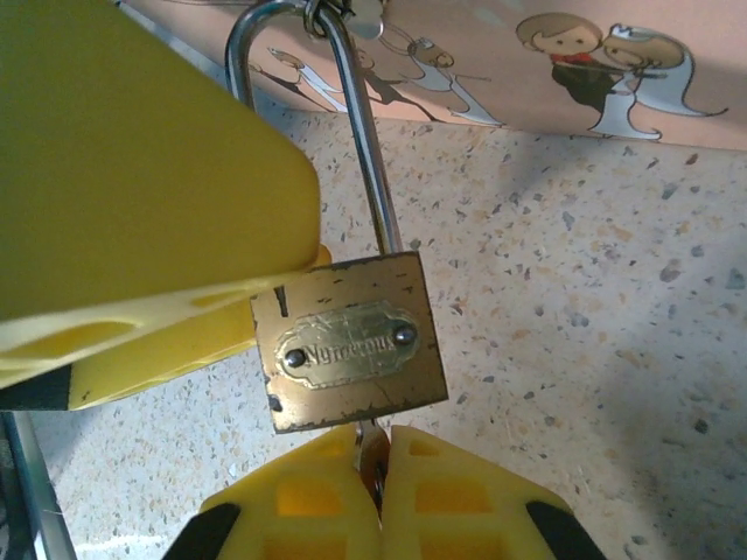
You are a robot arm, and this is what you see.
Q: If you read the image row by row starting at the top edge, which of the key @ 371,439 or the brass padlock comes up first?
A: the brass padlock
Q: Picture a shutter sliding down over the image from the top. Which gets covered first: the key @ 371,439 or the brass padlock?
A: the brass padlock
